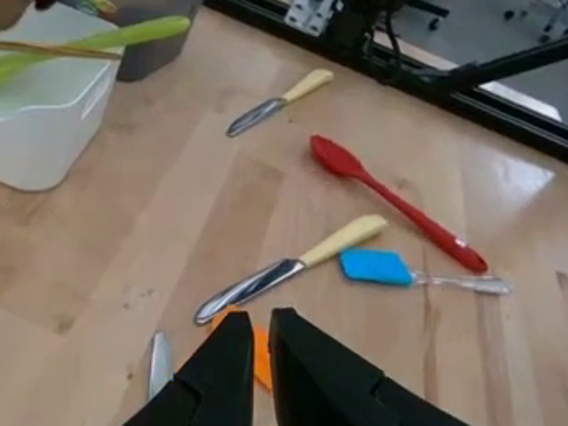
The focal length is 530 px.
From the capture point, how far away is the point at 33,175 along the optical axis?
1.142ft

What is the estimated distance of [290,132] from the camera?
1.832ft

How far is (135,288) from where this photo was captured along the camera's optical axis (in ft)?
1.125

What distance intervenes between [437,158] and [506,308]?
208mm

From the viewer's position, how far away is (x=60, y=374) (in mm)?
281

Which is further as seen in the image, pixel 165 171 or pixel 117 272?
pixel 165 171

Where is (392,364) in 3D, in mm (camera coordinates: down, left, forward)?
(107, -75, 386)

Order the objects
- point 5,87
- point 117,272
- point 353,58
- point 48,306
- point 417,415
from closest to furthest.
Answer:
point 417,415
point 48,306
point 117,272
point 5,87
point 353,58

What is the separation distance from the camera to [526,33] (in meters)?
4.137

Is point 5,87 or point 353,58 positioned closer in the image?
point 5,87

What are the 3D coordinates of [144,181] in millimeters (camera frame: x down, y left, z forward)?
(-25, 114, 421)

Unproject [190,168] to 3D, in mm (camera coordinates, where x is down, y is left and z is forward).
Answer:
(-38, 82, 456)

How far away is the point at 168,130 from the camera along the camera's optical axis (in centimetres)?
48.3

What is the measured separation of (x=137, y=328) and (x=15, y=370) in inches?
3.01

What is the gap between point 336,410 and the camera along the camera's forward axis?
0.066 meters

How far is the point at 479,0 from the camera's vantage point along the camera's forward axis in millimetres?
4420

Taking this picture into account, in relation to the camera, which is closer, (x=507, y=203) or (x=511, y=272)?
(x=511, y=272)

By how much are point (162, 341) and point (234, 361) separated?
258 mm

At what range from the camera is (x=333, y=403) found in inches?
2.67

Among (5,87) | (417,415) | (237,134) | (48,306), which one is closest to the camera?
(417,415)

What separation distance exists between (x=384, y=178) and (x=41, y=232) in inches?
13.60

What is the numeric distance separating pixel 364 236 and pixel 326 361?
389mm

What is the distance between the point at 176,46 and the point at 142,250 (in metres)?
0.281
